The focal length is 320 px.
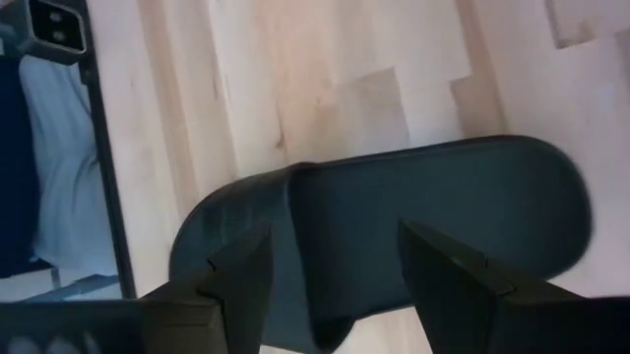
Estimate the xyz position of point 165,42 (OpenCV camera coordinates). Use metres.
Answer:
(-0.131, -0.118, 0.282)

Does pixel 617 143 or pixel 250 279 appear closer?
pixel 250 279

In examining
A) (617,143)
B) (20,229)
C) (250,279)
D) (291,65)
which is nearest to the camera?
(250,279)

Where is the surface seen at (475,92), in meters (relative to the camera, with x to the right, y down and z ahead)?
(0.098, -0.050, 0.193)

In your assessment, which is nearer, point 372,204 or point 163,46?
point 372,204

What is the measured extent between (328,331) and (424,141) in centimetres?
13.2

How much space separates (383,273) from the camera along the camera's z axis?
0.204 m

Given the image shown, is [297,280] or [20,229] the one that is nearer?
[297,280]

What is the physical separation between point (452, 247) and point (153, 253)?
0.287m

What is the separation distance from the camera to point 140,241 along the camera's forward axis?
30.0 cm

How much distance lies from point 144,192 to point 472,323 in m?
0.299

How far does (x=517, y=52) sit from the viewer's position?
18.4 centimetres

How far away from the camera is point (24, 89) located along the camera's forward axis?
2.050 feet

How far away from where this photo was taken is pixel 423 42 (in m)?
0.203

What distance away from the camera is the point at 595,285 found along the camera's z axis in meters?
0.175

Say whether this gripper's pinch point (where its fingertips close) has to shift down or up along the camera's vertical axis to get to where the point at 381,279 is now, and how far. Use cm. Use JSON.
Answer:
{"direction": "down", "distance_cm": 4.8}

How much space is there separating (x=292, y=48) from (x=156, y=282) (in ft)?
0.791

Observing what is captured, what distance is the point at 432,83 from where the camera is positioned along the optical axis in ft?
0.662

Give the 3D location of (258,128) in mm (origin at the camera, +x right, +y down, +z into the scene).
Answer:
(-43, -37, 250)

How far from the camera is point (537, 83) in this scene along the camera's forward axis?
181mm

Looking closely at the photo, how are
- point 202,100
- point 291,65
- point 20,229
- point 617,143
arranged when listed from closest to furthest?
1. point 617,143
2. point 291,65
3. point 202,100
4. point 20,229

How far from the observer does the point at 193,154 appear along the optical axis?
0.274 m

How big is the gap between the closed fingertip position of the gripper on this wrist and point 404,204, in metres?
0.098

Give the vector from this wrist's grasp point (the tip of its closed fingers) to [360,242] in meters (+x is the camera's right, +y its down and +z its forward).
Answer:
(0.020, 0.024, 0.097)

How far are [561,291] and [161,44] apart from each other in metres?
0.321

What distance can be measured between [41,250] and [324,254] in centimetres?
72.6

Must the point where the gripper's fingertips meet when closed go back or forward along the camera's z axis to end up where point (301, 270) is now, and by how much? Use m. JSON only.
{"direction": "forward", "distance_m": 0.066}
